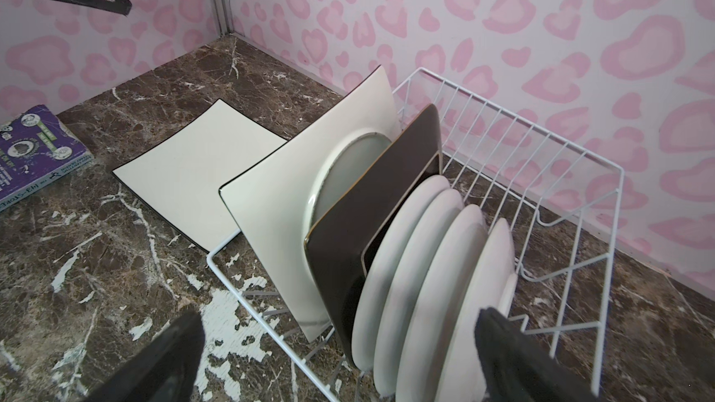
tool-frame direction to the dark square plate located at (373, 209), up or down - down
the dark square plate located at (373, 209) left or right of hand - right
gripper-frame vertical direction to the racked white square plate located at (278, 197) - down
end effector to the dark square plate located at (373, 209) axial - 11.6 centimetres
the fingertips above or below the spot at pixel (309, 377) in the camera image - above
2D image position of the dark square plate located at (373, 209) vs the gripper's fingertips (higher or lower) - higher
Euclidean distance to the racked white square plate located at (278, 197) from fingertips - 13.0 centimetres
